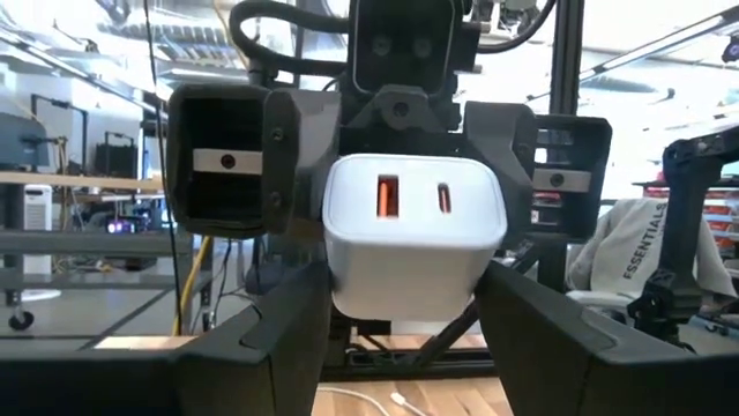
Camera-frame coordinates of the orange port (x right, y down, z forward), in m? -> [0.004, -0.003, 0.090]
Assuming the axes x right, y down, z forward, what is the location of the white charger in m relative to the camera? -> [0.009, 0.006, 0.082]
